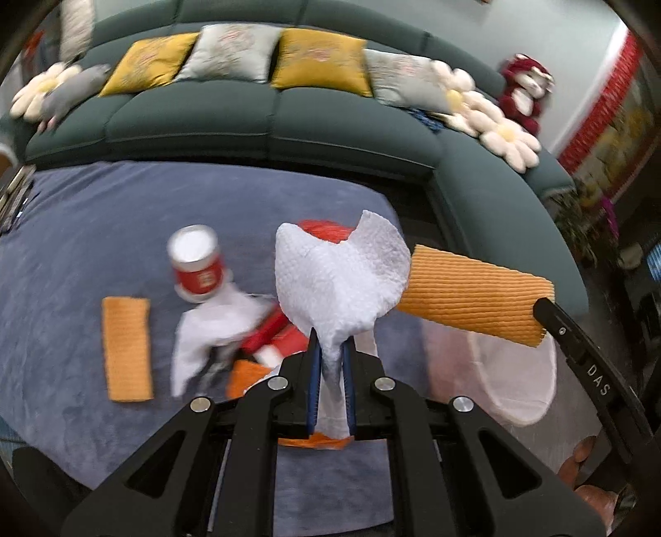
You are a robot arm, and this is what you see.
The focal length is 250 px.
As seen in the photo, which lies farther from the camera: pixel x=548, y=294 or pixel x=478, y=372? Pixel x=478, y=372
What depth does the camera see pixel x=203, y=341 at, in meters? 0.238 m
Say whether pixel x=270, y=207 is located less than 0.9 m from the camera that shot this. Yes
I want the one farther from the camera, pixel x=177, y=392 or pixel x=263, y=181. Pixel x=263, y=181
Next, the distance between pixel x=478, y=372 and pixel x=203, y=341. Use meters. 0.308 m
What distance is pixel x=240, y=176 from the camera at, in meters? 0.451 m
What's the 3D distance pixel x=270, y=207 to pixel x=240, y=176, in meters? 0.106 m
